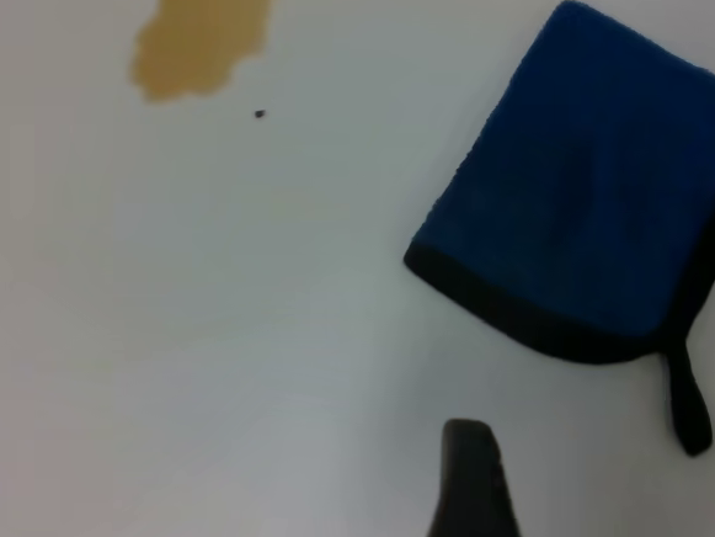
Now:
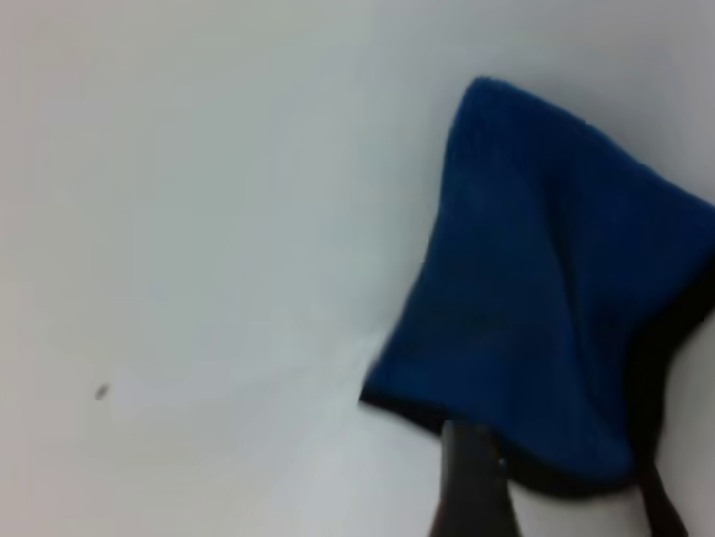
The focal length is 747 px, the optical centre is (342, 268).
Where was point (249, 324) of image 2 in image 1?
[386, 87]
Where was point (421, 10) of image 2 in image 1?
out of view
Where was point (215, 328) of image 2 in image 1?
[359, 84]
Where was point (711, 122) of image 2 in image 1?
out of view
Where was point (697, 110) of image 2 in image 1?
out of view
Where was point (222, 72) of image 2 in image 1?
out of view
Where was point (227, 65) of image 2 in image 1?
out of view
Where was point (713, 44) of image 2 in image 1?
out of view
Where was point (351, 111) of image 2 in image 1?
out of view
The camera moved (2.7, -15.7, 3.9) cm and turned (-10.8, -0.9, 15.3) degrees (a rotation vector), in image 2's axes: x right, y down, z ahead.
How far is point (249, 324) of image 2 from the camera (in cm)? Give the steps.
Match in image 1: (386, 87)
Lens distortion: small
With the camera's turn undone = (386, 87) rotated by (10.8, 0.9, -15.3) degrees = (329, -77)
Parallax in y = -77 − 324 = -401 px
Pixels from centre = -77 − 268 = -345 px
Depth = (focal length × move down − pixels from centre × move ahead) ÷ parallax = (747 × (-15.7) − (-345) × 3.9) ÷ (-401) = (-11727.9 − (-1345.5)) ÷ (-401) = -10382.4 ÷ (-401) = 25.9 cm
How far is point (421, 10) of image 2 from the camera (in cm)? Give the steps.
Match in image 1: out of view, so can't triangulate
Depth by eye ≈ 23.6 cm
